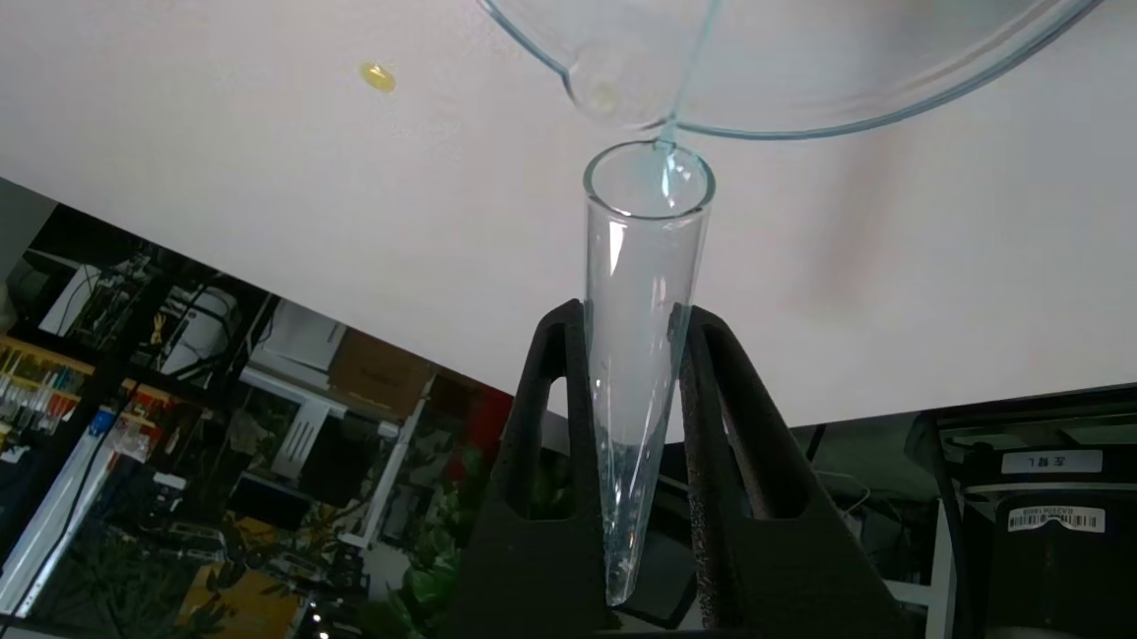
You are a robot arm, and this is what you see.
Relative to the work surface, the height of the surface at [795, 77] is 33 mm.
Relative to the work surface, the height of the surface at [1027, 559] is 50 mm.
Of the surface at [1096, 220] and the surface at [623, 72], the surface at [1096, 220] is lower.
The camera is 119 mm above the work surface.
